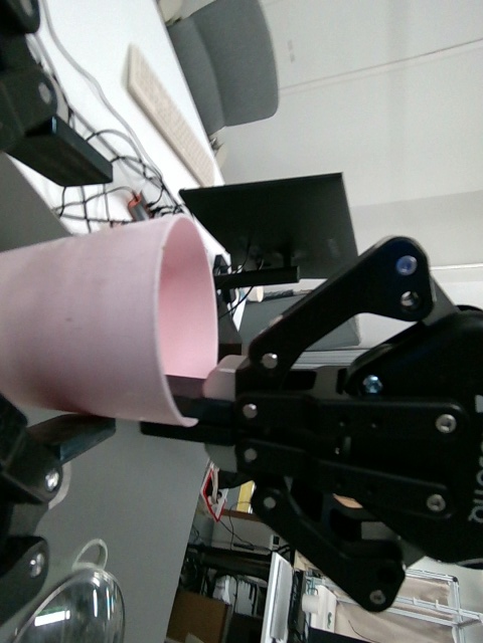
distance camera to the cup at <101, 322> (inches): 4.3
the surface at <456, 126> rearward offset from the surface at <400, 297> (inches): 77.5
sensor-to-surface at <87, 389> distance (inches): 4.7
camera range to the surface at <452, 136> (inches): 83.7
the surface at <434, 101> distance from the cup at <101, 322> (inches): 97.3
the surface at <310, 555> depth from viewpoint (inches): 5.5
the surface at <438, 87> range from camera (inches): 77.2
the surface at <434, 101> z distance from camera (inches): 79.2
